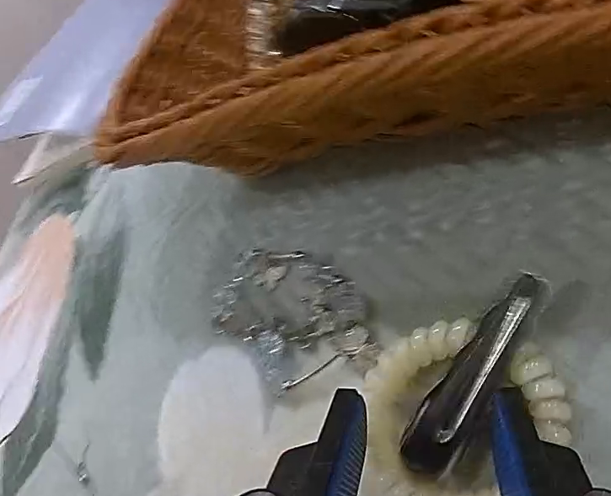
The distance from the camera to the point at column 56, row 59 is 43 cm.
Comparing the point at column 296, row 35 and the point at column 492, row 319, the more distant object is the point at column 296, row 35.
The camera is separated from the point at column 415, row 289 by 15 cm.
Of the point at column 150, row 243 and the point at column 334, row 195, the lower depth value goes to the point at column 334, row 195.
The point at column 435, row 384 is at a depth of 13 cm.
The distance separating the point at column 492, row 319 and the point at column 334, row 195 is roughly 8 cm.
